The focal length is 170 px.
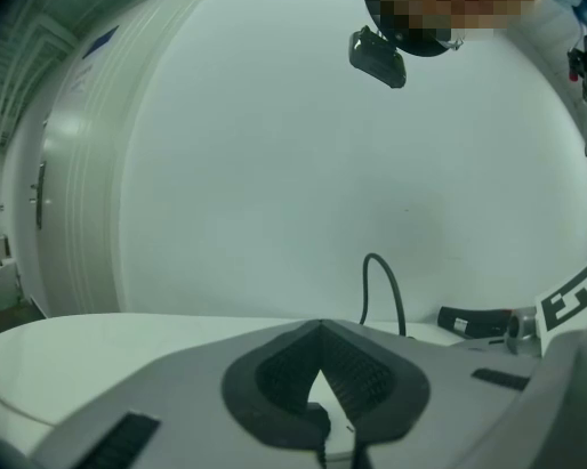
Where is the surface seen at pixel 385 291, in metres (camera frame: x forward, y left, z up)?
(0.307, -0.184, -0.117)

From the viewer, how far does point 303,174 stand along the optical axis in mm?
279

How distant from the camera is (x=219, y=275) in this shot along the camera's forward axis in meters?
0.350

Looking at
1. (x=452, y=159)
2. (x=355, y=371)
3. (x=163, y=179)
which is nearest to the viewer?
(x=355, y=371)

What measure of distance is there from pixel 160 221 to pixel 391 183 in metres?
0.473

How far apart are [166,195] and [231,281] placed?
9.05 inches

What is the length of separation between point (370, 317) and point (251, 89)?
0.504 m

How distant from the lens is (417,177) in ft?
0.796

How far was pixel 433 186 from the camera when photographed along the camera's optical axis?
23.9 cm

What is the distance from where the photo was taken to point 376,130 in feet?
0.785

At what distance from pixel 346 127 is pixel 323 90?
0.254 ft

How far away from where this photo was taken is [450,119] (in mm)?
201

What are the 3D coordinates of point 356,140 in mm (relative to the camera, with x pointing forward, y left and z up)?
(250, -100, 156)

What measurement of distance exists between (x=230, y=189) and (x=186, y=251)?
170mm

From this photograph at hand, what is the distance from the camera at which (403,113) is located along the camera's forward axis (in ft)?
0.727

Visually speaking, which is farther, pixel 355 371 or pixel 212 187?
pixel 212 187

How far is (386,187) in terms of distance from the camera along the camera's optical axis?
0.849ft

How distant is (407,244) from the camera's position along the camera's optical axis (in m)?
0.278

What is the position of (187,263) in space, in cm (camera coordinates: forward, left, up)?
(35.6, 23.4, -6.1)

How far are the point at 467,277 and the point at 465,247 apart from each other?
0.266 ft

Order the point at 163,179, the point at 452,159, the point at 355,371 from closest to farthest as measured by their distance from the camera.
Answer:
the point at 355,371 < the point at 452,159 < the point at 163,179

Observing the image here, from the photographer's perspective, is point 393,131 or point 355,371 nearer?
point 355,371

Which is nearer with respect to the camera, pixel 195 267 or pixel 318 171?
pixel 318 171
